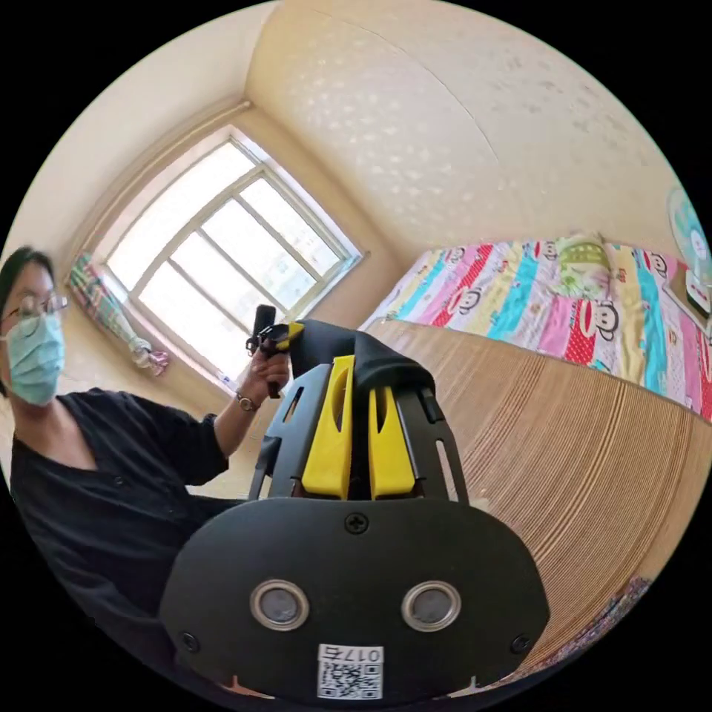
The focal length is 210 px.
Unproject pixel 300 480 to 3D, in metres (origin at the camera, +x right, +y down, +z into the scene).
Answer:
(-0.019, 0.038, 0.062)

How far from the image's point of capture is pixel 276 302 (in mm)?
1684

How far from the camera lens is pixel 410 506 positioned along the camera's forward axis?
0.157ft

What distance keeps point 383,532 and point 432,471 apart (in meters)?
0.029

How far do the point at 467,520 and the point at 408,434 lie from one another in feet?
0.125

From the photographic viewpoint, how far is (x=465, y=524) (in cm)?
4.2

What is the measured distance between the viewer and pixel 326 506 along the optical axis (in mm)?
48

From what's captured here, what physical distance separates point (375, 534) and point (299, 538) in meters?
0.019

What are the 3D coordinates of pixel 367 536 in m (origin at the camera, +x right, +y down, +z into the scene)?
(0.003, 0.042, 0.041)

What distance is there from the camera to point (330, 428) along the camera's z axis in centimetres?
7.8

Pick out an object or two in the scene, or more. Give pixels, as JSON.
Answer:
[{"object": "ribbed bamboo mat", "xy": [586, 452]}, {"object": "bright striped monkey-print sheet", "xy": [534, 297]}, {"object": "window", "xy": [222, 245]}, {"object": "black pants", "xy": [363, 345]}]

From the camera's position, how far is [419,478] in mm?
62

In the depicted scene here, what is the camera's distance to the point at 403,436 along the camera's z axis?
7.6 cm

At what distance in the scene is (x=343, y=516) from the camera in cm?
4.6

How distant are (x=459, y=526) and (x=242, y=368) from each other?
77.77 inches
